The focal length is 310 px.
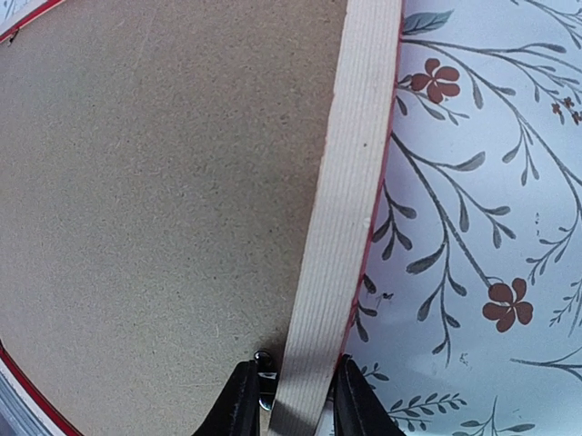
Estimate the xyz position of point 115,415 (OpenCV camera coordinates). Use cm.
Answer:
(-10.5, 11.9, 13.8)

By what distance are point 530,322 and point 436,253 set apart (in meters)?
0.04

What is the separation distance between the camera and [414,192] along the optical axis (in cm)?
8.9

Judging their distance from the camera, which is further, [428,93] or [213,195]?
[213,195]

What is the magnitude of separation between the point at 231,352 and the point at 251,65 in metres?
0.11

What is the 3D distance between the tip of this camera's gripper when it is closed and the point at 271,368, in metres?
0.01

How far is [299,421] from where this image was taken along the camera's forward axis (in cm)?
9.2

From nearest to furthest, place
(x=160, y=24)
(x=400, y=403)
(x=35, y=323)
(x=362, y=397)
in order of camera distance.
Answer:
(x=362, y=397), (x=400, y=403), (x=160, y=24), (x=35, y=323)

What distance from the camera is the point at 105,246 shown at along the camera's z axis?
12.8 cm

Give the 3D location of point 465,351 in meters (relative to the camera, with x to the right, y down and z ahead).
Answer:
(0.057, 0.044, 0.085)

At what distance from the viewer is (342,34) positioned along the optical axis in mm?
89

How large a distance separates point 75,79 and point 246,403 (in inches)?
7.13

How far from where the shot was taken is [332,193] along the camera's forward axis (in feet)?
0.29

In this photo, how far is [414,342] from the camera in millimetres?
91

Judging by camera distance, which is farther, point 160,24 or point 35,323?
point 35,323

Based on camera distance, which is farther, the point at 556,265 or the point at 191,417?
the point at 191,417

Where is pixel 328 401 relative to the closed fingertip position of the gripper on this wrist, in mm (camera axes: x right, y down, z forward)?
(12, 15, 5)

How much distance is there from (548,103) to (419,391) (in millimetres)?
107

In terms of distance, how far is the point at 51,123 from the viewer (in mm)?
142

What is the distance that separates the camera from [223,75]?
0.348 ft

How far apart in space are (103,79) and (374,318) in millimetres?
163

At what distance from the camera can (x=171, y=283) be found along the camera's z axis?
0.379ft

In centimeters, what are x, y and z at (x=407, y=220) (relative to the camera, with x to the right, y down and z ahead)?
(3.5, 0.1, 9.0)

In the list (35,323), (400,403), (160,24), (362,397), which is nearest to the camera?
(362,397)

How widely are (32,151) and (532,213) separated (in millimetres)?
257

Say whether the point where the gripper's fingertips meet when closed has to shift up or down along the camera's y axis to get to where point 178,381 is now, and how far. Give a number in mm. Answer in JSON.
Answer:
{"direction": "down", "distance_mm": 21}

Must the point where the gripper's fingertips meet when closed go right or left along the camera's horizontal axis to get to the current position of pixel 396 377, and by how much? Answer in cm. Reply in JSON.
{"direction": "right", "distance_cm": 3.4}
